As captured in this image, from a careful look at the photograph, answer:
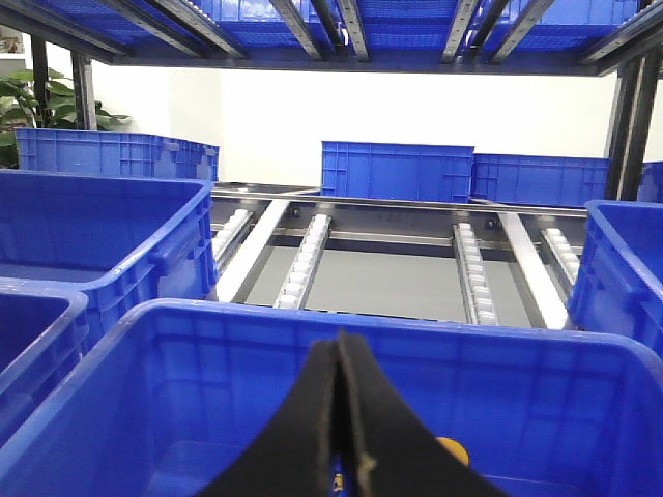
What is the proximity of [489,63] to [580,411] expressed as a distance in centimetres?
152.7

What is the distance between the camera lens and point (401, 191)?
1360mm

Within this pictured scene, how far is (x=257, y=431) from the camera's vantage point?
0.49m

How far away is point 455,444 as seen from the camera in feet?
1.36

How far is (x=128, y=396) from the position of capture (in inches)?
16.49

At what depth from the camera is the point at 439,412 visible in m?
0.45

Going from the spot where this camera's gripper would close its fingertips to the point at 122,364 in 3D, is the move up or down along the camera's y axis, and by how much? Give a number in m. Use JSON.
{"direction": "down", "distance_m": 0.069}

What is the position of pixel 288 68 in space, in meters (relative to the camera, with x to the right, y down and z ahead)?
(-0.168, -0.603, 1.816)

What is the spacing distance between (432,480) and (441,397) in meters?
0.40

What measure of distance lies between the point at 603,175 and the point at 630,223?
104.3 centimetres

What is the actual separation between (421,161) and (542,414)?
973mm

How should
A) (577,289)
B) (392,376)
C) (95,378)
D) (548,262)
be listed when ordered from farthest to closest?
(548,262) > (577,289) > (392,376) > (95,378)

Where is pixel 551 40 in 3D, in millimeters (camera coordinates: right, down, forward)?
(648, -591, 1537)

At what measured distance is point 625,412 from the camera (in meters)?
0.40

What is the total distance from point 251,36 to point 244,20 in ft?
0.56

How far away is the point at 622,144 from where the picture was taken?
5.309 ft

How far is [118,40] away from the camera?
1771 mm

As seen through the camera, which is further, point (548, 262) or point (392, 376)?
point (548, 262)

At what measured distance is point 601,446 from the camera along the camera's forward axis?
0.43 m

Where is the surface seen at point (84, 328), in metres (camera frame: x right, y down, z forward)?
(-0.219, 0.079, 0.446)

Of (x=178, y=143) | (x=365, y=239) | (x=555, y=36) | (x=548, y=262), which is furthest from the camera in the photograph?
(x=178, y=143)

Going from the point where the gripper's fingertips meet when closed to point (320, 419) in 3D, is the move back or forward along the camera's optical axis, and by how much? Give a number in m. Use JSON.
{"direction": "back", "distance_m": 0.037}

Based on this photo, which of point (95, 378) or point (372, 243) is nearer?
point (95, 378)

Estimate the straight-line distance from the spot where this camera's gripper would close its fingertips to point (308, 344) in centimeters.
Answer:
32.4

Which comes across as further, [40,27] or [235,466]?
[40,27]

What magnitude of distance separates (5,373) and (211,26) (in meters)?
1.35

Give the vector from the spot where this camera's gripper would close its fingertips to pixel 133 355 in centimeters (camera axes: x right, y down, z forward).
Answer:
(-16.8, 6.5, 30.4)
